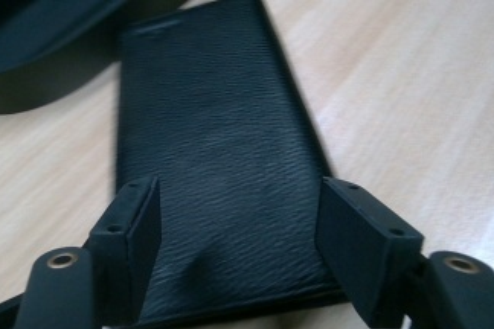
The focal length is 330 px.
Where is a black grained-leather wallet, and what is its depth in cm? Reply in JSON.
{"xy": [217, 133], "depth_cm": 15.5}
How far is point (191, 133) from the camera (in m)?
0.16
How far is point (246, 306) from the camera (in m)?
0.11
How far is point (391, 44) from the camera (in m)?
0.18
